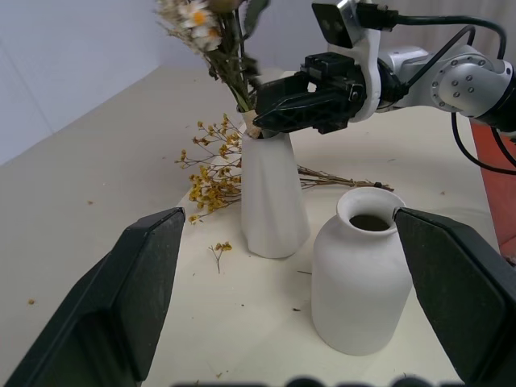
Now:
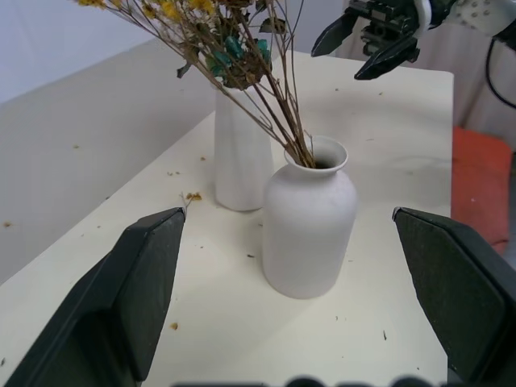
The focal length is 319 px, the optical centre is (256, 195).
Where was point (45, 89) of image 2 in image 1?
[49, 141]
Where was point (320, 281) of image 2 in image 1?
[379, 335]
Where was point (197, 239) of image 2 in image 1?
[236, 294]
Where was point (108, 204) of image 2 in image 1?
hidden
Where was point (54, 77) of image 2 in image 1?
[57, 127]
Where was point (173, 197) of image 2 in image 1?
[202, 251]
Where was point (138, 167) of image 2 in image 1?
hidden
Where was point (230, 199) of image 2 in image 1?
[263, 247]
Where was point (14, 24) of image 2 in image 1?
[14, 82]
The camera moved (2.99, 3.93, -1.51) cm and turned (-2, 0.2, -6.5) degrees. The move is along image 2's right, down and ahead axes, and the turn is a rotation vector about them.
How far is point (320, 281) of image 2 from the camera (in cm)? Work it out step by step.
In image 1: (379, 335)
Lens distortion: small
Without the rotation = (379, 335) rotated by (2, -0.2, 6.5) degrees = (360, 334)
Disparity in y = 334 − 281 = 53 px
Pixels from centre = 334 − 195 = 139 px
Depth = (focal length × move down − pixels from centre × move ahead) ÷ disparity = (319 × 3.93 − 139 × (-1.51)) ÷ 53 = (1253.67 − (-209.89)) ÷ 53 = 1463.56 ÷ 53 = 27.6 cm
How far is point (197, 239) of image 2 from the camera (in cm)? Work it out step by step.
In image 1: (236, 294)
Lens distortion: small
Without the rotation = (236, 294) rotated by (2, -0.2, 6.5) degrees = (225, 279)
Disparity in y = 279 − 239 = 40 px
Pixels from centre = 279 − 195 = 84 px
Depth = (focal length × move down − pixels from centre × move ahead) ÷ disparity = (319 × 3.93 − 84 × (-1.51)) ÷ 40 = (1253.67 − (-126.84)) ÷ 40 = 1380.51 ÷ 40 = 34.5 cm
